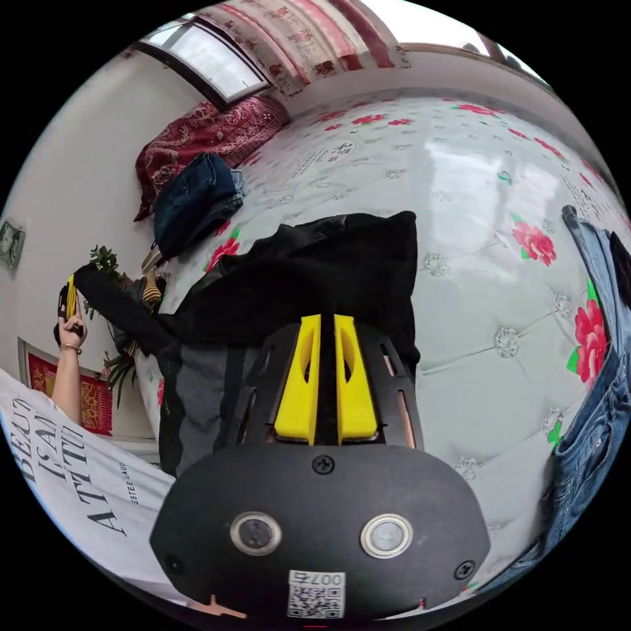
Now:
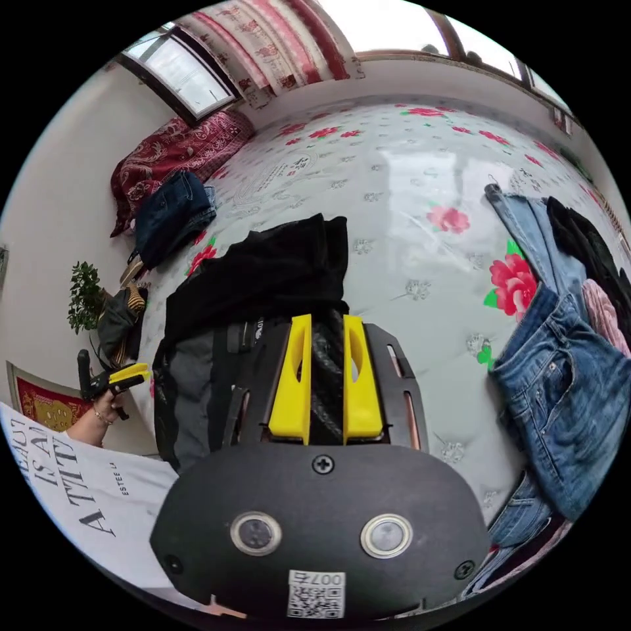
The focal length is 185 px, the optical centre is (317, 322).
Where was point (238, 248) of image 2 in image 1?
[264, 245]
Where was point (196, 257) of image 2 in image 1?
[216, 250]
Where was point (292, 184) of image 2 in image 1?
[334, 171]
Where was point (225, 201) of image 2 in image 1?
[255, 188]
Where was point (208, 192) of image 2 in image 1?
[235, 177]
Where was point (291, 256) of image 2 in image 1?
[335, 263]
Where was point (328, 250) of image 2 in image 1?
[389, 261]
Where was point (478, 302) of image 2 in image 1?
[561, 362]
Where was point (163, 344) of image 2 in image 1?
[172, 351]
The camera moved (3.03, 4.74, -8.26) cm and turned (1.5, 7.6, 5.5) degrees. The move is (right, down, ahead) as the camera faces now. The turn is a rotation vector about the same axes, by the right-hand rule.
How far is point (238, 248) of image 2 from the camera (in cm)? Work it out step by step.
Same point in image 1: (264, 245)
Lens distortion: too large to triangulate
Estimated depth ≈ 38.5 cm
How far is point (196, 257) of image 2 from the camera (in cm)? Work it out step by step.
Same point in image 1: (216, 250)
Lens distortion: too large to triangulate
Estimated depth ≈ 50.8 cm
